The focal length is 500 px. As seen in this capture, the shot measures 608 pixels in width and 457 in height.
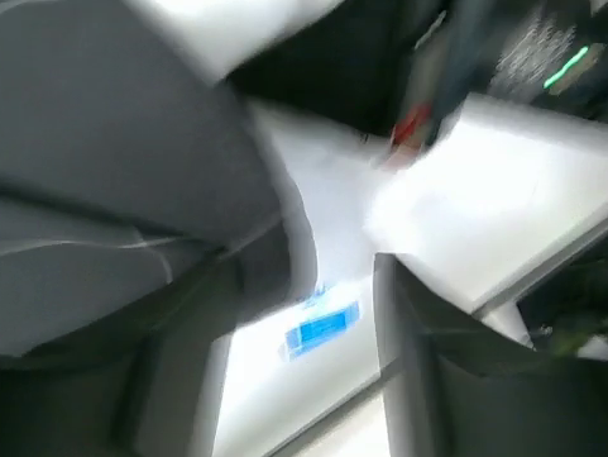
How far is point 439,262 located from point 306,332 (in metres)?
0.14

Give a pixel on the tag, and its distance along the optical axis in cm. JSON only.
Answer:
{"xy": [322, 331], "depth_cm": 44.4}

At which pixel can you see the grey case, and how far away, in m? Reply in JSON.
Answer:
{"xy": [73, 187], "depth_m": 0.336}

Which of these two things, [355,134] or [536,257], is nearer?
[355,134]

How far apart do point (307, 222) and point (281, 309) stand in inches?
3.09

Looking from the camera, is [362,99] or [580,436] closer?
[580,436]

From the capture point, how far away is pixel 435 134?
19.5 centimetres

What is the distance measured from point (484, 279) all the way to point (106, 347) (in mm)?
463

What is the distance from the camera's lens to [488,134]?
0.46 m

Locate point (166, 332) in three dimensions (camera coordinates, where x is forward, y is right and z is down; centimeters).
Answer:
(8.5, -2.3, 1.8)

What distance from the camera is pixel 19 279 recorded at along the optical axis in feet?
1.09

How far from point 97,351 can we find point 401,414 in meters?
0.06

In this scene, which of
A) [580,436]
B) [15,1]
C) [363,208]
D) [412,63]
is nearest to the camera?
[580,436]

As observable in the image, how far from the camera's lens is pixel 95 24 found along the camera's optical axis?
1.108ft

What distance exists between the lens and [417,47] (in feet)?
0.62

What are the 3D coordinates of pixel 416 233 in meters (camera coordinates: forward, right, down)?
(0.452, 0.104, 0.005)

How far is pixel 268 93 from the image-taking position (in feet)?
0.74

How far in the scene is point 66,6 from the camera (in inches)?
12.96

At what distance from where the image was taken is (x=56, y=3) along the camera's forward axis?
0.33m
